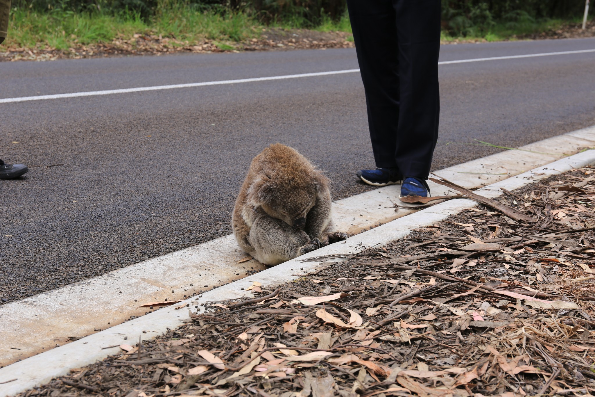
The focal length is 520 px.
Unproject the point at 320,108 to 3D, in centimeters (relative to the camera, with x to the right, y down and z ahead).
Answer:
(34, -135, 781)

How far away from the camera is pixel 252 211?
10.6ft

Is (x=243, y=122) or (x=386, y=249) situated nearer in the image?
(x=386, y=249)

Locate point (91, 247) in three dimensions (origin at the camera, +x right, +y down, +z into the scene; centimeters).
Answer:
(-135, 32, 339)

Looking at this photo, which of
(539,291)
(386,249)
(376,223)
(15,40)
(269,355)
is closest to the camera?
(269,355)

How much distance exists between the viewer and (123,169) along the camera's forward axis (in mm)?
4918

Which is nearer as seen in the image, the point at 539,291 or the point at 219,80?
the point at 539,291

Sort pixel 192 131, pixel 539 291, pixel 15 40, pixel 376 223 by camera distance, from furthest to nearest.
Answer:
pixel 15 40, pixel 192 131, pixel 376 223, pixel 539 291

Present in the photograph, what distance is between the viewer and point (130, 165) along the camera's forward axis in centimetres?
504

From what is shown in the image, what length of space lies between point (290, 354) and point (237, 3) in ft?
57.1

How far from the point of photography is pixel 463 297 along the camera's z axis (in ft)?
8.14

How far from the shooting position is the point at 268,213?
3223 millimetres

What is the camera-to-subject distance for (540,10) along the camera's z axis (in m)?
29.1

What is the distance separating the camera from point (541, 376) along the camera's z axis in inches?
75.4

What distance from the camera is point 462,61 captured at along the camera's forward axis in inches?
534

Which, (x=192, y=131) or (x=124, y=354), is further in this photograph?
(x=192, y=131)

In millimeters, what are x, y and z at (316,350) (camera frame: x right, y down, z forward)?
(74, 598, 2043)

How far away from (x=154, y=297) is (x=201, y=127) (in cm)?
398

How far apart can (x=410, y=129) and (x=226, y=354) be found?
2798 mm

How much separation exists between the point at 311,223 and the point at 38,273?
1.65 m

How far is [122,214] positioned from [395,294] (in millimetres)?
2311

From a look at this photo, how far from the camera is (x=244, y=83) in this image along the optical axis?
30.8ft

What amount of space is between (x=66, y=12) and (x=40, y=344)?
13029mm
